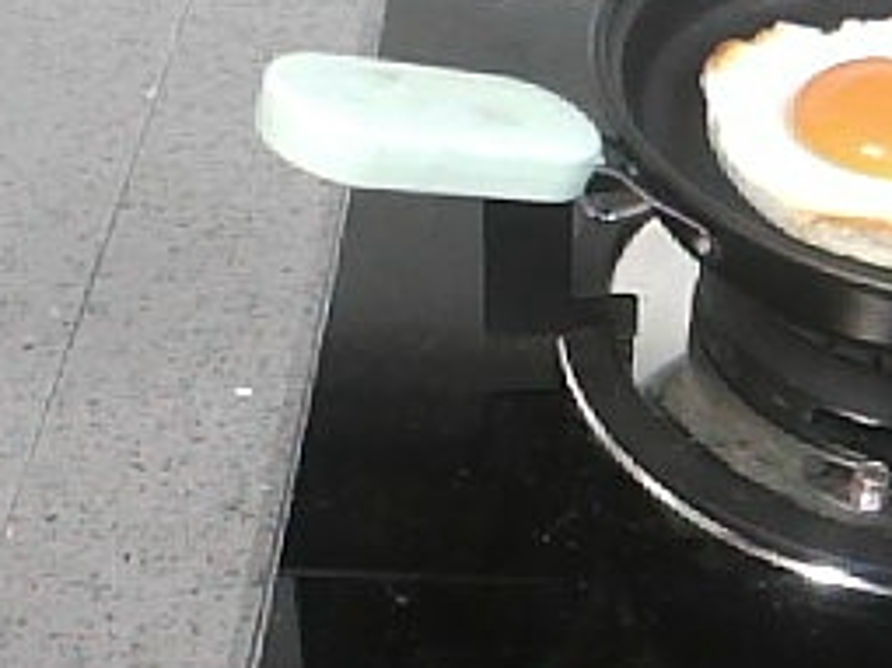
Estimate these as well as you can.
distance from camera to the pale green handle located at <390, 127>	295 mm
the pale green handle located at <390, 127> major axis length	63 mm
